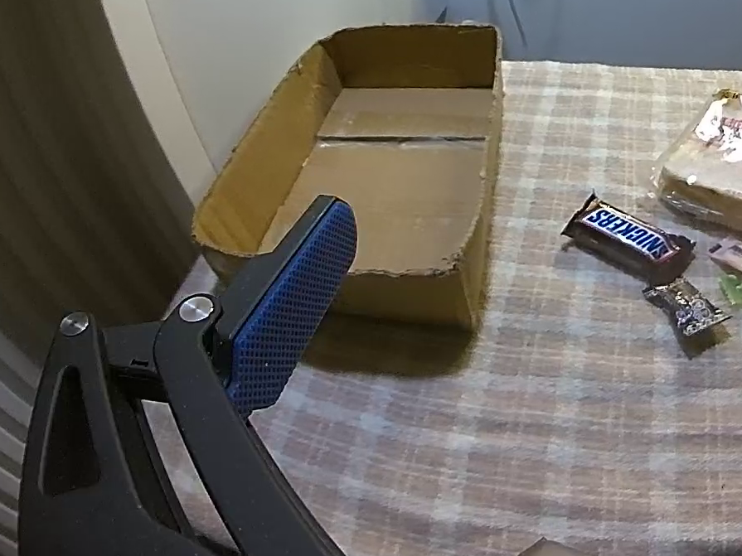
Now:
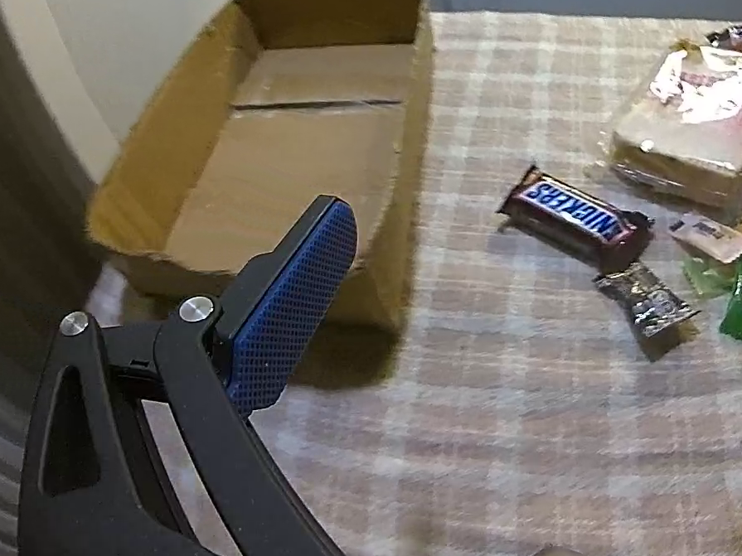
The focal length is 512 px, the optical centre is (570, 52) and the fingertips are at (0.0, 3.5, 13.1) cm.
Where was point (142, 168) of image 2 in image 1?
[239, 187]
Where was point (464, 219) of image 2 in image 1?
[533, 239]
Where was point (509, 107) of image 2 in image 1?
[571, 146]
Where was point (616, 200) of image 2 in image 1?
[664, 226]
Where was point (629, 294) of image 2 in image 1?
[672, 302]
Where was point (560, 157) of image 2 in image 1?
[616, 190]
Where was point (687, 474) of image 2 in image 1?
[716, 453]
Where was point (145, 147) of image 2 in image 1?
[242, 169]
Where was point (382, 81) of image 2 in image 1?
[456, 120]
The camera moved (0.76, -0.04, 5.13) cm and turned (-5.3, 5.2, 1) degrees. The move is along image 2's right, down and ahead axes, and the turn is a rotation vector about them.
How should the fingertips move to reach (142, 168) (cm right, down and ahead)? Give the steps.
Match in image 1: (239, 187)
Lens distortion: too large to triangulate
Depth by eye ≈ 21.2 cm
Right of the camera ≈ -24.7 cm
Down from the camera ≈ 6.7 cm
From the fingertips = (right, down, depth) - fingertips = (-24.7, 6.7, 21.2) - (0.0, 3.5, 13.1) = (-24.7, 3.2, 8.1) cm
Between the fingers? no
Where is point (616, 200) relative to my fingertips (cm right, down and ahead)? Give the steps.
Match in image 1: (664, 226)
Lens distortion: too large to triangulate
Depth by eye ≈ 28.5 cm
Right of the camera ≈ 2.7 cm
Down from the camera ≈ 8.6 cm
From the fingertips = (right, down, depth) - fingertips = (2.7, 8.6, 28.5) - (0.0, 3.5, 13.1) = (2.7, 5.1, 15.4) cm
Between the fingers? no
